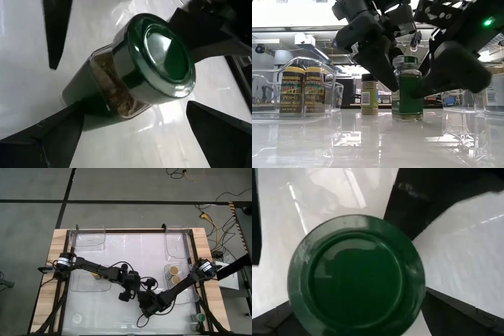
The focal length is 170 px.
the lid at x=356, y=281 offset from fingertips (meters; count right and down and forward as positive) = (-0.009, -0.027, -0.037)
